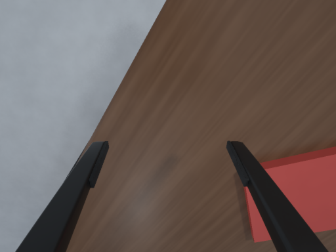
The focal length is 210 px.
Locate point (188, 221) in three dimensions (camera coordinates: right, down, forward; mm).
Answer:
(20, 95, 207)

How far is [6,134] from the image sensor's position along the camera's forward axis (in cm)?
92.5

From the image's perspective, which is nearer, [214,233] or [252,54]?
[252,54]

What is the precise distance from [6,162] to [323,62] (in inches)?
49.03

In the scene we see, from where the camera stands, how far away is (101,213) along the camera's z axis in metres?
0.202

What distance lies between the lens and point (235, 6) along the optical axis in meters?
0.118

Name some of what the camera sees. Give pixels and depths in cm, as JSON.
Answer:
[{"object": "tile", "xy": [302, 189], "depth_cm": 17.5}]

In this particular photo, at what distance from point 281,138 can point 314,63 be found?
5.6 centimetres

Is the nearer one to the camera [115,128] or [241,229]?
[115,128]

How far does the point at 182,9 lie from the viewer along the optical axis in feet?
0.390

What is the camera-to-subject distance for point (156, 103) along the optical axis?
0.482 ft

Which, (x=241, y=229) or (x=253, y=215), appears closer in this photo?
(x=253, y=215)

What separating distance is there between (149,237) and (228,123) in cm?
15.0

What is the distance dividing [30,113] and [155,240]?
878 mm

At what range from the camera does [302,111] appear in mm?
149

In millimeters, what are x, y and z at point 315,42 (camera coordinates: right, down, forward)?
(90, -51, 127)

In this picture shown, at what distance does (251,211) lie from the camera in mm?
188

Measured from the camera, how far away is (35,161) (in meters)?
0.998
